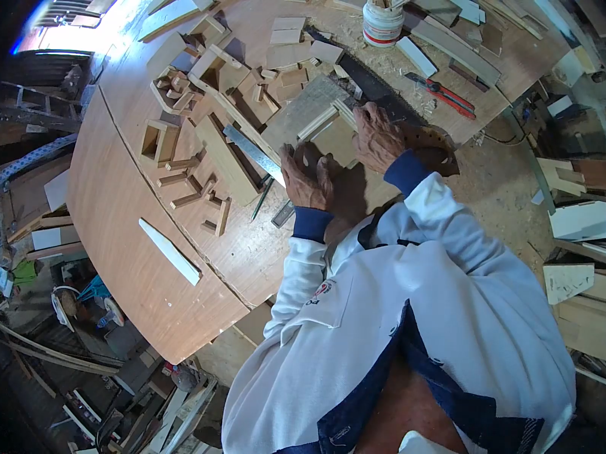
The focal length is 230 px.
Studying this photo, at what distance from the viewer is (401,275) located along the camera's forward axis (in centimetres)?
23.9

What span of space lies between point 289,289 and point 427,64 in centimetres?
52.0

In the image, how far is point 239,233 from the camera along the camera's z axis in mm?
580

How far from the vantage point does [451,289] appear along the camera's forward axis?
0.595 ft

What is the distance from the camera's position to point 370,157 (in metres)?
0.346

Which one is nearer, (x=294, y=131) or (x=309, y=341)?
(x=309, y=341)

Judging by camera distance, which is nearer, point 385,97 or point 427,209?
point 427,209

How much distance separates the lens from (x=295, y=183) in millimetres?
391

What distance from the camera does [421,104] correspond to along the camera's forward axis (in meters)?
0.392

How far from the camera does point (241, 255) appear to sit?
59.7 centimetres

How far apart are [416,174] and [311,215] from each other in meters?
0.189

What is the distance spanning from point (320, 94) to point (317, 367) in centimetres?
44.5

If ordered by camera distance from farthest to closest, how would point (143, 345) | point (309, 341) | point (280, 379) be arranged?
1. point (143, 345)
2. point (309, 341)
3. point (280, 379)

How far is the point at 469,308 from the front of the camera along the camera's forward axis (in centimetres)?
16.1

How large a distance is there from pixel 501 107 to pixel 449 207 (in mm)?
349

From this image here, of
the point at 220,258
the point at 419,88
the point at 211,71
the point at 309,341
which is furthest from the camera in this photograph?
the point at 220,258

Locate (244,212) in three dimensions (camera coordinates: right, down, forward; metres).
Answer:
(-0.142, -0.036, 0.556)

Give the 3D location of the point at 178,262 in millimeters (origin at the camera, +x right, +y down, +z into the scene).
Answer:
(-400, 108, 660)

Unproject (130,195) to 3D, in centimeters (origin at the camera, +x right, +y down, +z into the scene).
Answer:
(-62.0, -11.5, 66.0)

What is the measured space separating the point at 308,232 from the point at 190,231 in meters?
0.401

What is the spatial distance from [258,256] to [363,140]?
38.1cm

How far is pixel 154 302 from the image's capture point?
0.778 meters

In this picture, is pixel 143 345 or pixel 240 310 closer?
pixel 240 310
